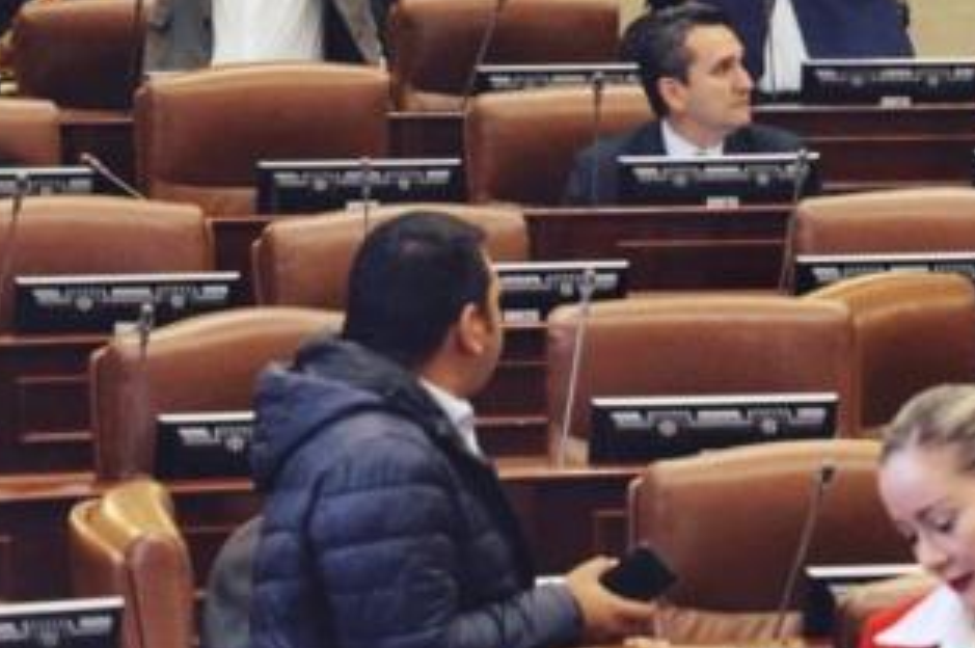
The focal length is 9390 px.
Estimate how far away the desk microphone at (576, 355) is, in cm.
1365.7
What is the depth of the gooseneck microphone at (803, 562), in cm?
1214.6
